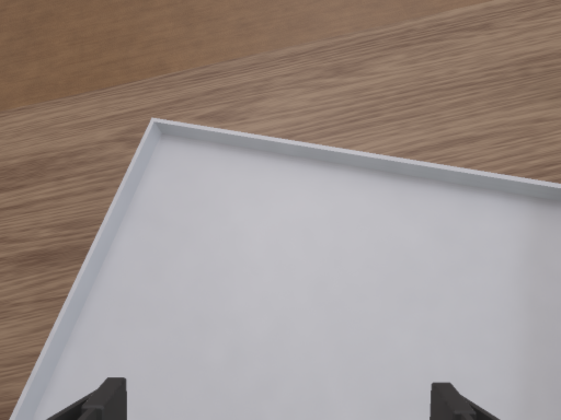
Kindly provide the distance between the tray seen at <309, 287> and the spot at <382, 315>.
Approx. 4.8 centimeters
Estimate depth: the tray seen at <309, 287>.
Approx. 25.6 centimeters
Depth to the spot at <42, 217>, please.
Approx. 30.7 centimeters
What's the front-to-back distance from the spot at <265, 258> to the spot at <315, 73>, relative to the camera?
Approx. 6.3 centimeters
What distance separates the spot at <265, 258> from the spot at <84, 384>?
Approx. 13.7 centimeters
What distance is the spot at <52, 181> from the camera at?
Approx. 31.9 centimeters
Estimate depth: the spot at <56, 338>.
Approx. 25.0 centimeters
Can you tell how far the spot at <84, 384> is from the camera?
Approx. 24.8 centimeters
